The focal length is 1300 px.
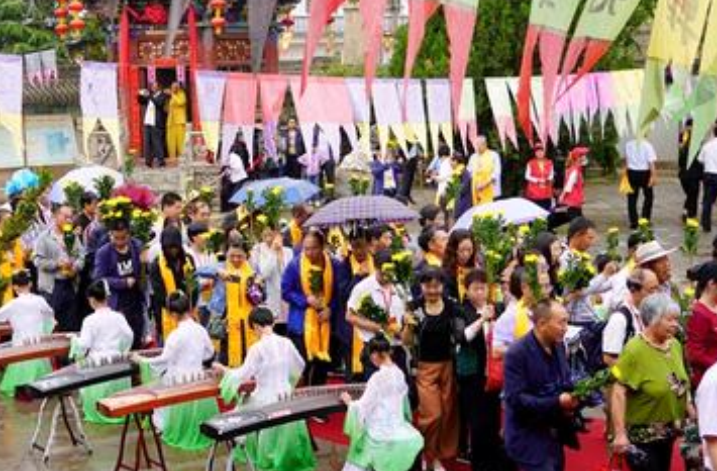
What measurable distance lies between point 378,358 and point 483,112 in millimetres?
16423

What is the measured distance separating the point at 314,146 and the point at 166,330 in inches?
537

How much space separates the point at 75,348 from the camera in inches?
430

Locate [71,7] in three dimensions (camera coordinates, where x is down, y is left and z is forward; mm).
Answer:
(-4823, 6046, 27080)

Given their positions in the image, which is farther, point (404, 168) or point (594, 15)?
point (404, 168)

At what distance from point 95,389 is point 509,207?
4.53 meters

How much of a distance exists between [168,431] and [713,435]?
5582 mm

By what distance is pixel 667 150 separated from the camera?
31616mm

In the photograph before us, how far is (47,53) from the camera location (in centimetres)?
1893

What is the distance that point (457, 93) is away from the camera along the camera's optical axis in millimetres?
7131

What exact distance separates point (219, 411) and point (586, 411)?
10.3 feet

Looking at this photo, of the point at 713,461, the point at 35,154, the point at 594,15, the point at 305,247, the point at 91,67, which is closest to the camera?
the point at 713,461

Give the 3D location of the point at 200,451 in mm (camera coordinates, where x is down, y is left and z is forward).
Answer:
(1739, 1266, 10432)

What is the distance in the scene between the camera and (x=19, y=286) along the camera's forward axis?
11.9 meters

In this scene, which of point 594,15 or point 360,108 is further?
point 360,108

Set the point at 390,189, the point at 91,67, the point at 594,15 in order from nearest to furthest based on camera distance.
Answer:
the point at 594,15
the point at 91,67
the point at 390,189

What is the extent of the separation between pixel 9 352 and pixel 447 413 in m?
4.02

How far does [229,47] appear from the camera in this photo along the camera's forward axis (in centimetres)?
3152

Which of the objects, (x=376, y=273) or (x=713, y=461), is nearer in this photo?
(x=713, y=461)

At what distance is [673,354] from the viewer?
7707 millimetres

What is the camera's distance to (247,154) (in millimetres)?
25735

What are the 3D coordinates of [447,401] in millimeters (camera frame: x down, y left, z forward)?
(1213, -646, 9651)

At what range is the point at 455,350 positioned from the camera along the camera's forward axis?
31.4ft
